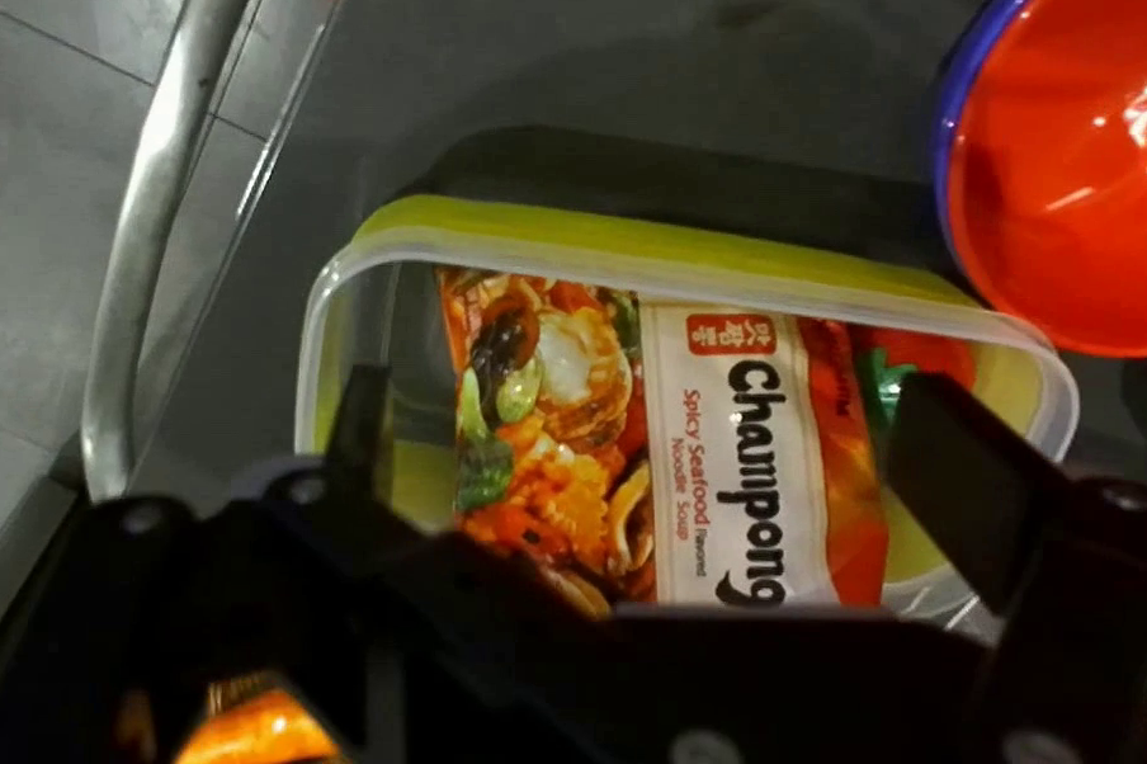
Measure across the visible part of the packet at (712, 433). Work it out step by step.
Real size ≈ 13.3 cm
Endpoints: (456, 445), (864, 426)
Apparent size = √((864 - 456)² + (445 - 426)²) = 408 px
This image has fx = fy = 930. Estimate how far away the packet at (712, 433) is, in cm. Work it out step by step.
Depth = focal length × real size / apparent size = 930 × 13.3 / 408 = 30.3 cm
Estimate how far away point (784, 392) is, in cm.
30.0
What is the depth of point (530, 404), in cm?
29.5
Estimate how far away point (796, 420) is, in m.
0.30
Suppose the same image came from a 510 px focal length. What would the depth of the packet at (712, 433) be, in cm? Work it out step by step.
Depth = focal length × real size / apparent size = 510 × 13.3 / 408 = 16.6 cm
